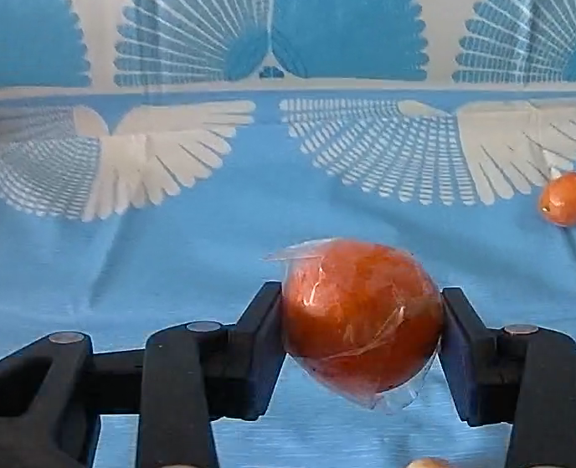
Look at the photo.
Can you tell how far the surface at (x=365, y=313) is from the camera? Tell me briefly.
Estimated at 4.8 inches.
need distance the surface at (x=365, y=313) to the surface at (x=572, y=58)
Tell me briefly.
Somewhere around 18.5 inches.
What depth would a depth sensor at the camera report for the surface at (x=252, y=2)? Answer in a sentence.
I'd say 19.7 inches.
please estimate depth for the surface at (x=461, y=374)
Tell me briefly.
Roughly 4.0 inches.
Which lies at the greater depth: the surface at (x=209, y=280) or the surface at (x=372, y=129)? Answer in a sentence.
I think the surface at (x=372, y=129).
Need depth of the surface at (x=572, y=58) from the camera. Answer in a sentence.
Its depth is about 19.4 inches.
